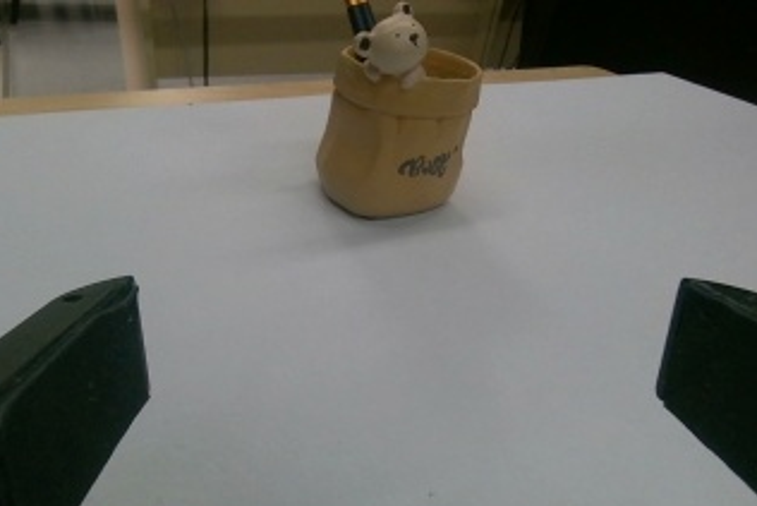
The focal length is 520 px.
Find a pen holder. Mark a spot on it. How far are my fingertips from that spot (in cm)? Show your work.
Where the fingertips would meet: pixel (391, 322), depth ≈ 11.4 cm
Pen holder: pixel (396, 133), depth ≈ 26.0 cm
Forward = object depth - fingertip depth = 26.0 - 11.4 = 14.6 cm
Right of the fingertips ≈ 1.5 cm
Down from the fingertips ≈ -8.5 cm
Straight-line distance = sqrt(forward^2 + right^2 + down^2) = sqrt(14.6^2 + 1.5^2 + (-8.5)^2) = 17.0 cm
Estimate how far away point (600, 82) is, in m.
0.580
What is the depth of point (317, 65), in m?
1.692
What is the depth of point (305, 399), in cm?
18.7
